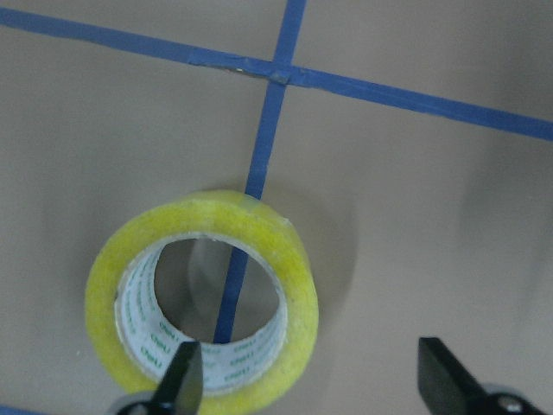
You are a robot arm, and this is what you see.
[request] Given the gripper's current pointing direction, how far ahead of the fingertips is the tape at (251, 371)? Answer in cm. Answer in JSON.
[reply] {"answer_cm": 3.4}
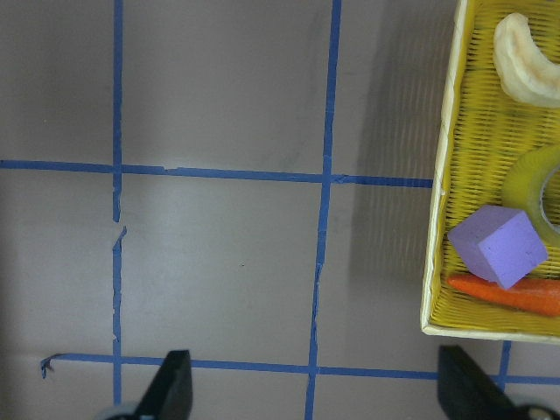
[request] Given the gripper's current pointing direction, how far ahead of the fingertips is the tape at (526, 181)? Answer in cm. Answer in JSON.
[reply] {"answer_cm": 27.6}
